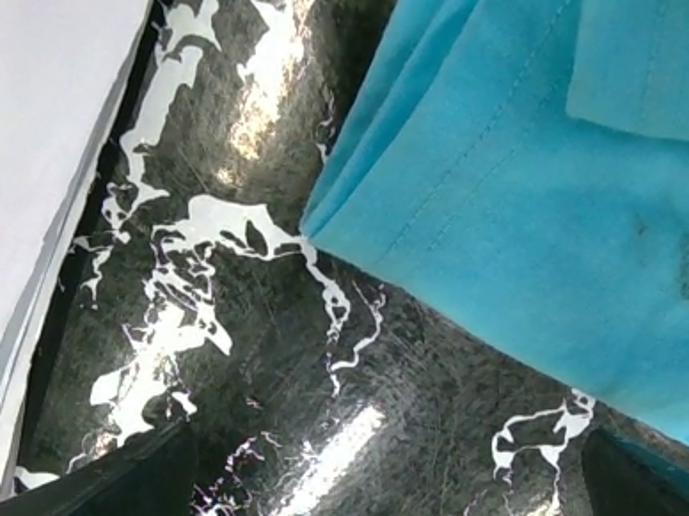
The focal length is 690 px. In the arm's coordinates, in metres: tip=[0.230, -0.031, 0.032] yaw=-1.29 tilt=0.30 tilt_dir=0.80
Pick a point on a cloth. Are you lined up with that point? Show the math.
Cloth: at (657, 156)
Spot straight below the gripper: (406, 381)
Error right in the image ≈ 0.046 m
Error up in the image ≈ 0.061 m
Image right, in the arm's axes = (cos(yaw), sin(yaw)) = (cos(-1.29), sin(-1.29)) = (0.277, -0.961)
Image up, in the arm's axes = (-sin(yaw), cos(yaw)) = (0.961, 0.277)
Move = error right × image right + error up × image up = 0.046 × (0.277, -0.961) + 0.061 × (0.961, 0.277) = (0.071, -0.027) m
New position = tip + move = (0.230, -0.031) + (0.071, -0.027) = (0.301, -0.058) m
Length of the move = √(0.071² + (-0.027)²) = 0.076 m
Lined up (within 0.02 m)? 0.076 ≥ 0.02, so no
